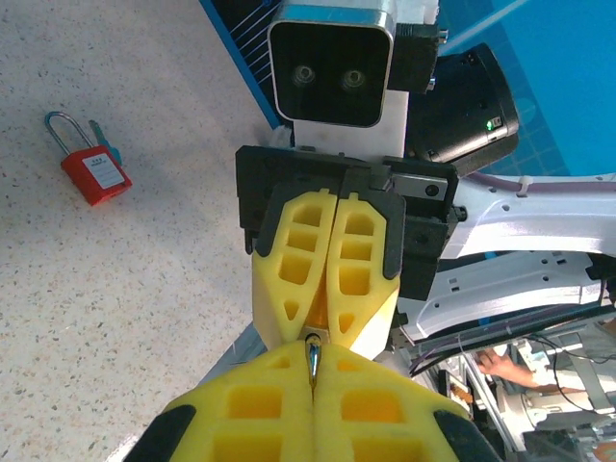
Looking at the point at (546, 51) and the key at (105, 141), the camera sits closer to the key at (105, 141).
Of the larger padlock at (94, 176) and the point at (337, 137), the one farther from the camera is the larger padlock at (94, 176).
As far as I can tell, the point at (111, 277) is 32.1 centimetres from the camera.
The depth of the point at (159, 100) is 46.8 centimetres.
From where the picture was taken, the point at (141, 269) is about 35.0 centimetres away.
